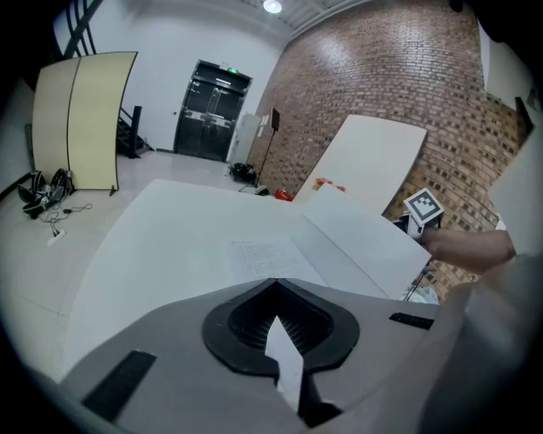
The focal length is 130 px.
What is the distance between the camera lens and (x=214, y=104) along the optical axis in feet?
10.86

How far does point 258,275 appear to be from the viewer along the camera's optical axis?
0.22 m

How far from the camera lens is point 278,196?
79.87 inches

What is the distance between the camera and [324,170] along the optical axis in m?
1.31

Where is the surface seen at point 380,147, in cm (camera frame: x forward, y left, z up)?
(87.5, -95.0, 61.7)

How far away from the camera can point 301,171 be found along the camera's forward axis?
75.61 inches

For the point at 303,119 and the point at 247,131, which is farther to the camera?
the point at 247,131

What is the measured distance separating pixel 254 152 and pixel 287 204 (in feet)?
11.85

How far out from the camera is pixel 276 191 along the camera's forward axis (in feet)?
7.00

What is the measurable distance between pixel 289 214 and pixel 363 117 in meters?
1.49

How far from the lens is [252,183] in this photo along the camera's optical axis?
3.31 metres

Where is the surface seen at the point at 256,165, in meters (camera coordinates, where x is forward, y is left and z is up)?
(3.367, 0.490, 1.373)

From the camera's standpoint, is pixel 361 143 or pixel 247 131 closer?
pixel 361 143

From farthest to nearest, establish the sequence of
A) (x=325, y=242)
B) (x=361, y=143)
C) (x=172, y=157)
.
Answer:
1. (x=172, y=157)
2. (x=361, y=143)
3. (x=325, y=242)

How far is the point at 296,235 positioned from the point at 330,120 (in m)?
1.88

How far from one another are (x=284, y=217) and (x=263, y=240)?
0.18 metres

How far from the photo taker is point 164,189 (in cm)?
33.2

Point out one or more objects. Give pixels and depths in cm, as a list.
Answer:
- flat printed page (263, 253): 27.5 cm
